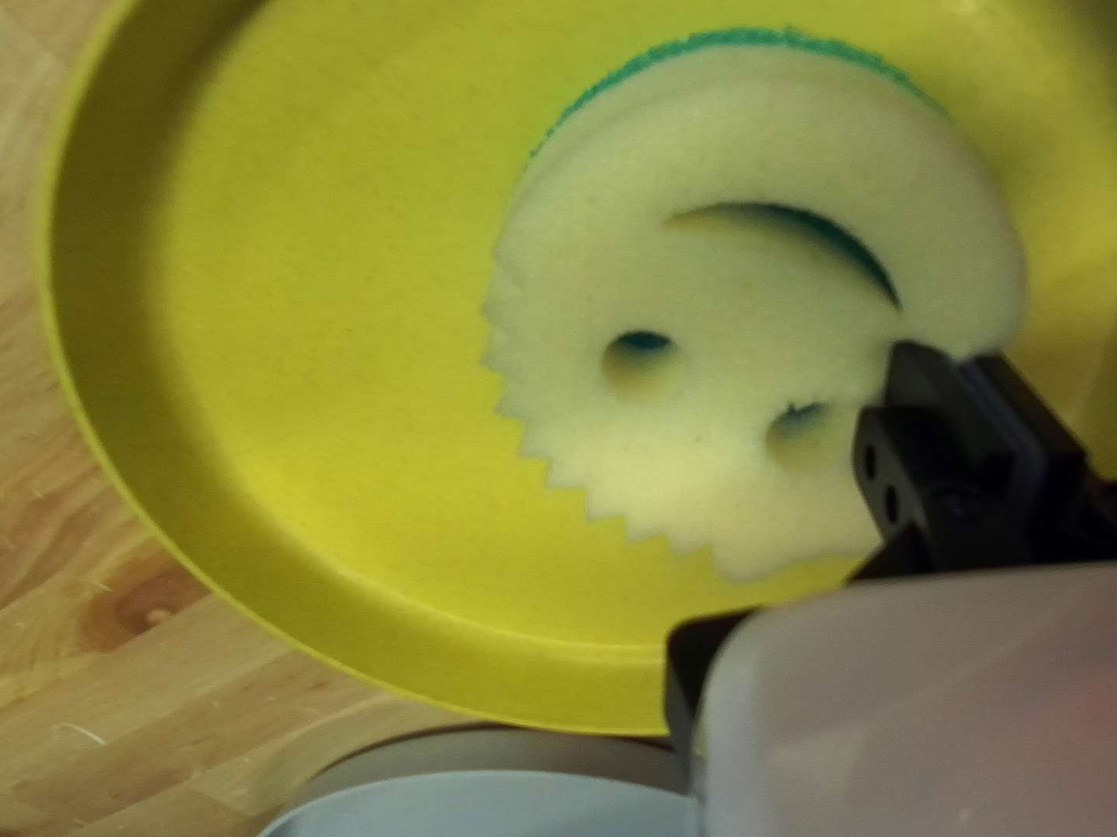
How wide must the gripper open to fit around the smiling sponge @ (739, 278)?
Approx. 76 mm.
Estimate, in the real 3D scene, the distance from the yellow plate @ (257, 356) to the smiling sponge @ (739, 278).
Approx. 123 mm.
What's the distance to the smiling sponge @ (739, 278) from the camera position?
Approx. 144 mm.
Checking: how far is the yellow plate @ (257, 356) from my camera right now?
Approx. 201 mm.
